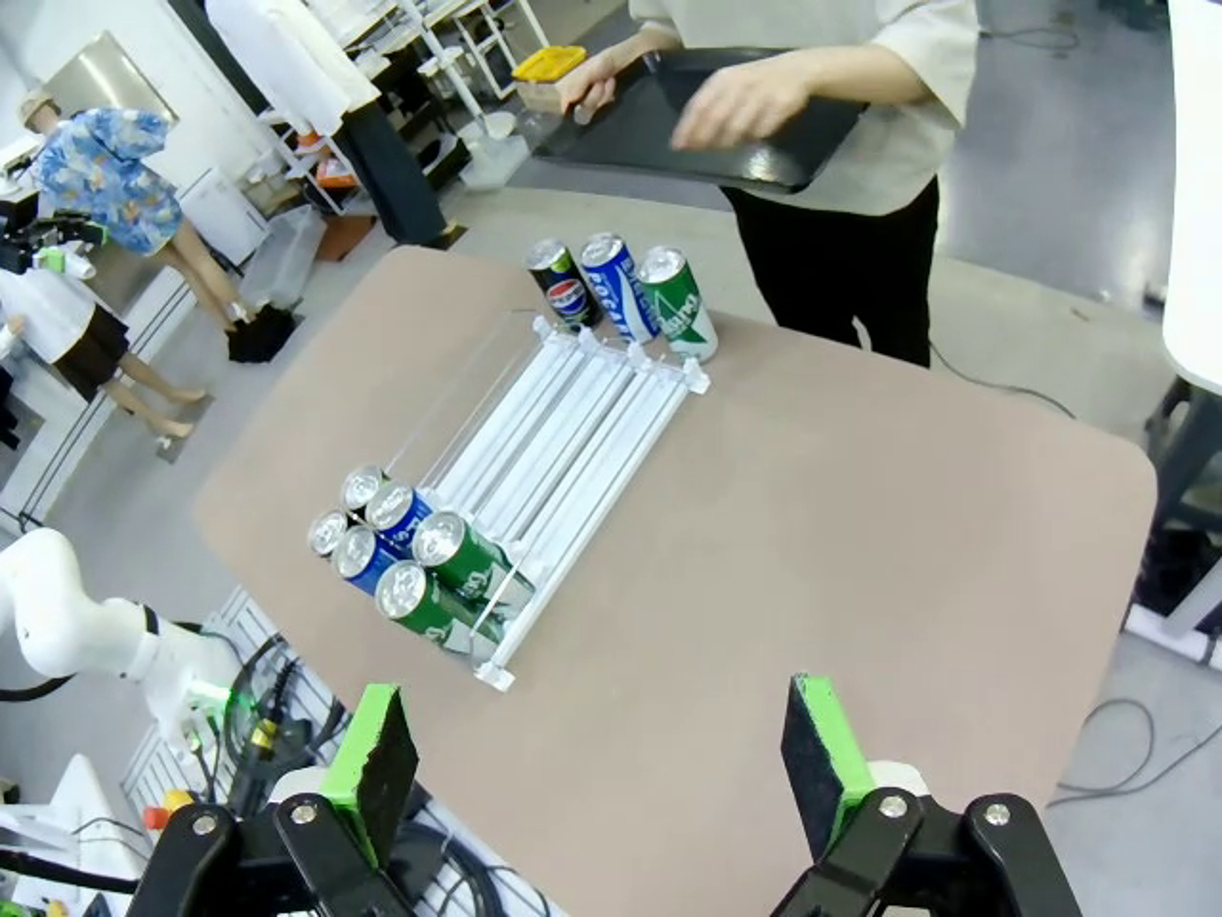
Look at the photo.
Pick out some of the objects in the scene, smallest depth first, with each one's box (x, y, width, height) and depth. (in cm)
- green soda can: [374, 562, 128, 84], 54.9 cm
- green soda can: [412, 512, 123, 105], 56.8 cm
- blue soda can: [332, 525, 67, 71], 59.0 cm
- blue soda can: [365, 481, 68, 79], 60.3 cm
- green soda can: [636, 246, 82, 115], 64.9 cm
- blue soda can: [580, 233, 81, 111], 69.3 cm
- black pepsi can: [525, 239, 76, 90], 75.2 cm
- white can rack: [386, 311, 324, 381], 75.7 cm
- black bag: [227, 306, 71, 57], 292.2 cm

